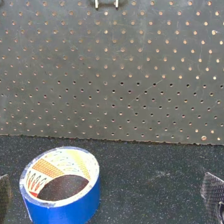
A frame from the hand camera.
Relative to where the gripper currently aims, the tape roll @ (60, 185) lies 0.067 meters to the left and 0.145 meters down.
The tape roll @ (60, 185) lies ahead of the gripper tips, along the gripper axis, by 0.125 meters.
